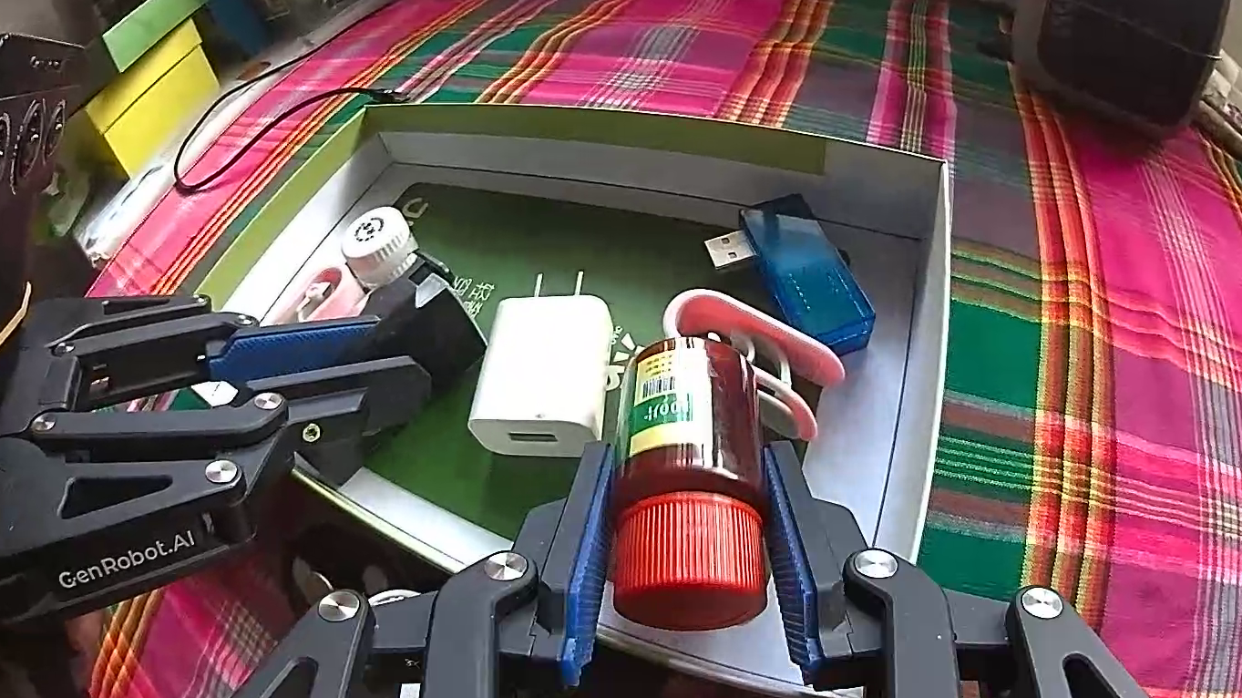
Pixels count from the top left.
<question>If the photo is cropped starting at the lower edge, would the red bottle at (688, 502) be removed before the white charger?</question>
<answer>Yes</answer>
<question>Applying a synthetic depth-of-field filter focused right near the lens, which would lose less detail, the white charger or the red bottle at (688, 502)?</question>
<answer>The red bottle</answer>
